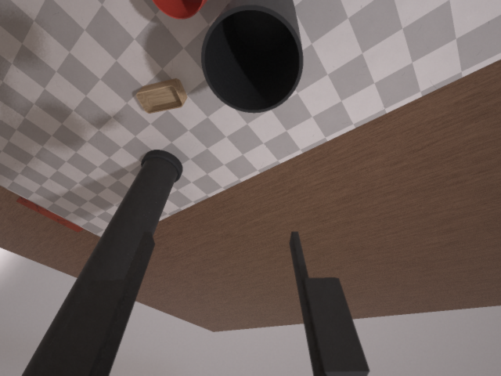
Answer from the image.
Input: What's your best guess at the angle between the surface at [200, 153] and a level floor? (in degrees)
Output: 0
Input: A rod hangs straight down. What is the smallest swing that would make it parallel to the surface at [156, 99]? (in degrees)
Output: 90
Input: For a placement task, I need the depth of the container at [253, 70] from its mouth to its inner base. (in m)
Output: 0.167
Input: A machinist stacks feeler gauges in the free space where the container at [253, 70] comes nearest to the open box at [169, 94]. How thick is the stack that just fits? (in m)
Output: 0.121
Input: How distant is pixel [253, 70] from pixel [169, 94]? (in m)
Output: 0.186
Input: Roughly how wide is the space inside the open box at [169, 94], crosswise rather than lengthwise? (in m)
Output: 0.036
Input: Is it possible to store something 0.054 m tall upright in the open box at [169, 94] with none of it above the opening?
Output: Nope
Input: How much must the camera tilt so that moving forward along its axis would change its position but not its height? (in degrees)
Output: 43
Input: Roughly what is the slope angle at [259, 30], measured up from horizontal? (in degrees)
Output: 0
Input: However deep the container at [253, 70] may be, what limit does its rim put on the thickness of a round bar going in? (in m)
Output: 0.088
